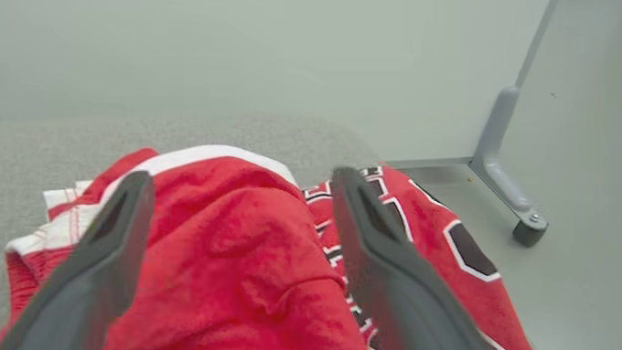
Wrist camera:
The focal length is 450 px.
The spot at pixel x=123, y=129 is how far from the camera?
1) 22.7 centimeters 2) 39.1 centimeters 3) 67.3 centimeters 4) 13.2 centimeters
2) 39.1 centimeters
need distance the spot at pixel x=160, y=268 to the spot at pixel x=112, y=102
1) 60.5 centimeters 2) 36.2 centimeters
1) 60.5 centimeters
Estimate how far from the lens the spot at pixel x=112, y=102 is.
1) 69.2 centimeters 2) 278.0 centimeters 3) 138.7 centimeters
1) 69.2 centimeters
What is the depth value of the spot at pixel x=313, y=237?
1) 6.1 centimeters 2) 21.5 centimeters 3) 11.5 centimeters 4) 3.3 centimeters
2) 21.5 centimeters
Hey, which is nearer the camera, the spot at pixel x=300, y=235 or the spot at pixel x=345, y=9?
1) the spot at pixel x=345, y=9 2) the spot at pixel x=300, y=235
2) the spot at pixel x=300, y=235
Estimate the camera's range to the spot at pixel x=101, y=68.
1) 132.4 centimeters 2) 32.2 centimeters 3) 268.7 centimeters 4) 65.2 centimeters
4) 65.2 centimeters
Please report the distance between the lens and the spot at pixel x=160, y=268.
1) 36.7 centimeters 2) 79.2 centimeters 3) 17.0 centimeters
3) 17.0 centimeters
